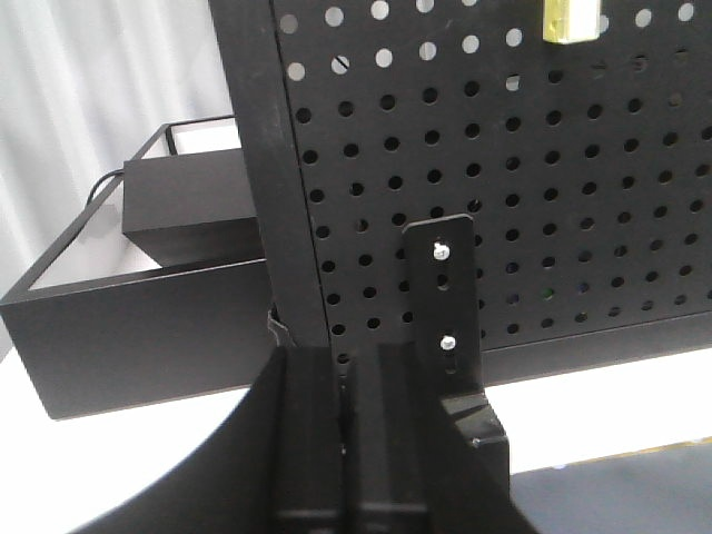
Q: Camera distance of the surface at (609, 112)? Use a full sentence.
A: The distance between the lens and the surface at (609, 112) is 8.5 in.
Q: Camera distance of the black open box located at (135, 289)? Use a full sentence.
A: The distance between the lens and the black open box located at (135, 289) is 10.3 in.
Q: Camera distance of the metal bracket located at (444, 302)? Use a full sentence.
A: The distance between the lens and the metal bracket located at (444, 302) is 9.4 in.
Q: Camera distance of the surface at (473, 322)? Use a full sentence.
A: The distance between the lens and the surface at (473, 322) is 9.7 in.
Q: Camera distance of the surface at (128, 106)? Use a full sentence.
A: The distance between the lens and the surface at (128, 106) is 36.5 in.
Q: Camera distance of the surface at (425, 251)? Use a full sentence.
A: The distance between the lens and the surface at (425, 251) is 9.1 in.
